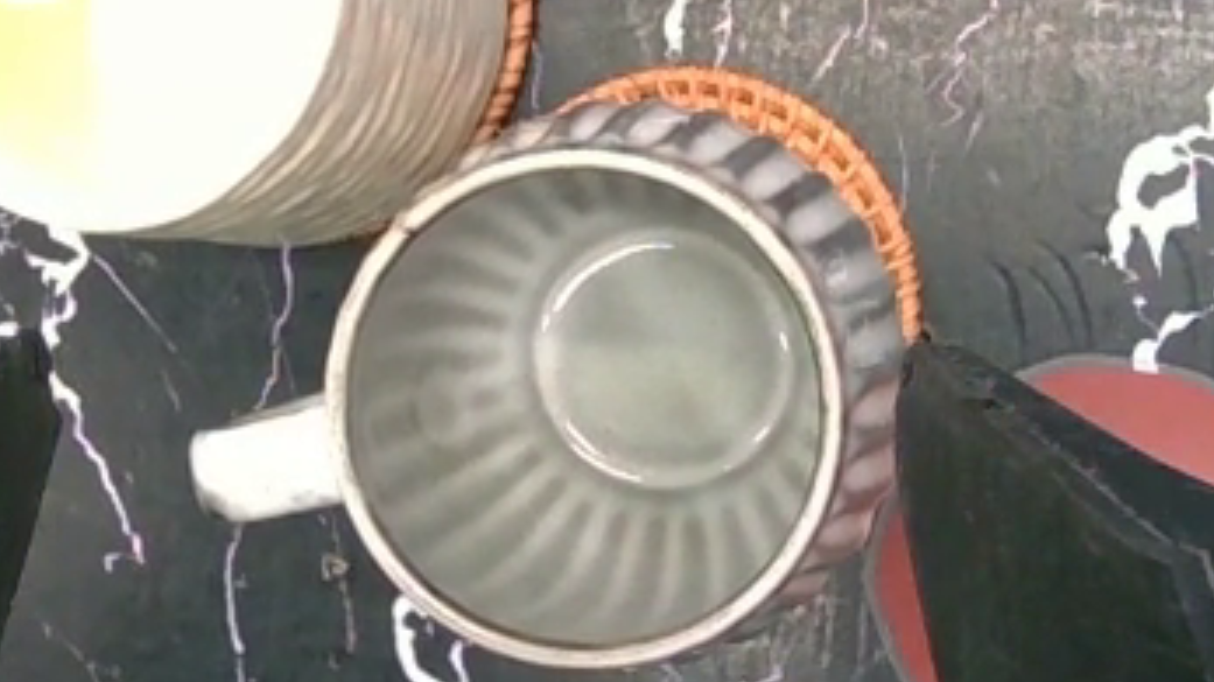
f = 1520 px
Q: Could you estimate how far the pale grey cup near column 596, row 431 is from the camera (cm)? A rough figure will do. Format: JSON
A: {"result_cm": 32}
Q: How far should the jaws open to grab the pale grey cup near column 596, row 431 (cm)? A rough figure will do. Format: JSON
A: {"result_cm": 10}
